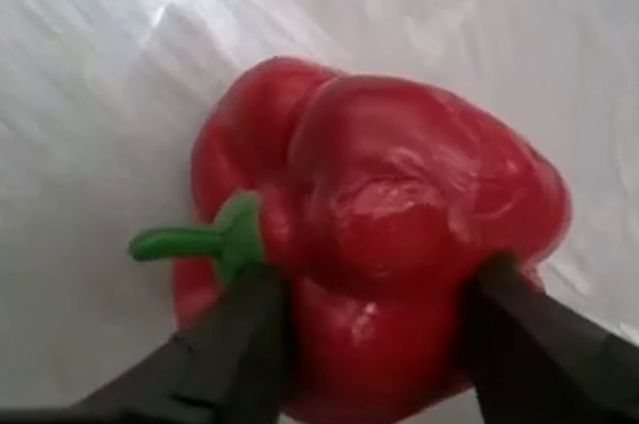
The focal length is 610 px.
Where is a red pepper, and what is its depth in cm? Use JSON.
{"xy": [367, 183], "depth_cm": 9.2}
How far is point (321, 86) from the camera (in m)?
0.11
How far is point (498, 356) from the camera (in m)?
0.08
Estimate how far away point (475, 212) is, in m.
0.10
